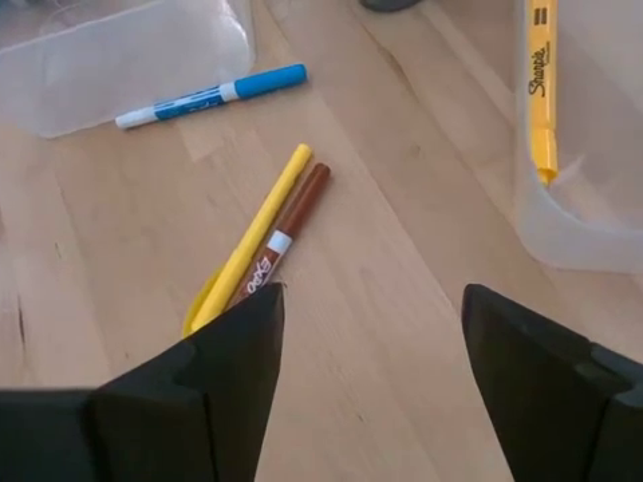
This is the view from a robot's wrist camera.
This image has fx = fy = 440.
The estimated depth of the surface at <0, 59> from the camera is 0.24 m.
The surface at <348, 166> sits 0.26 m from the camera.
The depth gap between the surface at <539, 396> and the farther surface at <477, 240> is 0.15 m.
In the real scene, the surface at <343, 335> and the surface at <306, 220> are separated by 0.07 m, point to point.
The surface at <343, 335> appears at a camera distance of 0.23 m.
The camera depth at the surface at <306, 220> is 0.25 m.
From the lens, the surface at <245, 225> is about 0.26 m away.
